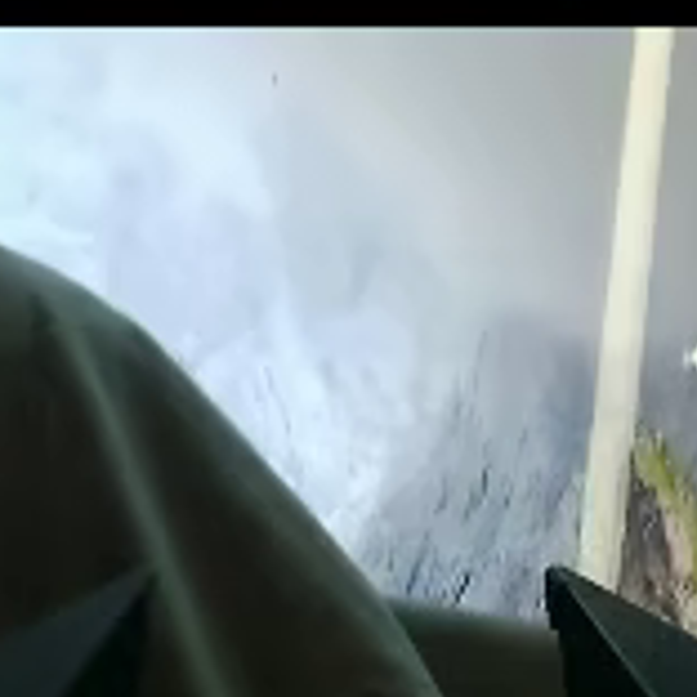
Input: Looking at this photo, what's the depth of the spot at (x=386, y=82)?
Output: 42.8 cm
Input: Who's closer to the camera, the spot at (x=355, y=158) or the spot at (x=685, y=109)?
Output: the spot at (x=355, y=158)
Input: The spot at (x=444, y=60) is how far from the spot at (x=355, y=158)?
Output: 6.4 cm
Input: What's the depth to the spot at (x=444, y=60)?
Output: 44.4 cm
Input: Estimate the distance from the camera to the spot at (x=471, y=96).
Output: 44.8 cm
